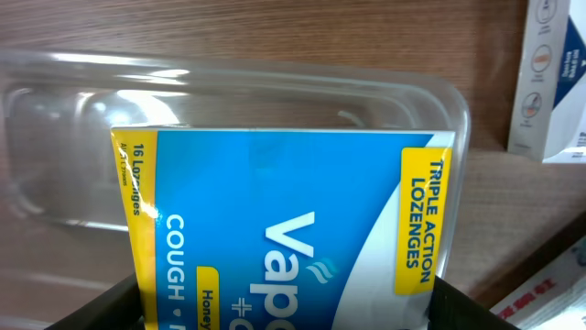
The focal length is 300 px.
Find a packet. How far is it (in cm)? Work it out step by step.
Pixel: (286, 218)
Edge pixels: (129, 228), (441, 228)
Size in pixels = 441 − 129 = 312 px
True size ≈ 7.5 cm
Depth = focal length × true size ÷ size in pixels = 300 × 7.5 ÷ 312 = 7.2 cm
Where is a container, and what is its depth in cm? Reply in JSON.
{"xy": [76, 93], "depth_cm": 22.1}
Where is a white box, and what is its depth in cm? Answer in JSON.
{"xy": [548, 122], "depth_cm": 16.4}
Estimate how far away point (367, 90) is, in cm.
20.3
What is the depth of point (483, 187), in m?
0.208
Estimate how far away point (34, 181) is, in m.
0.239
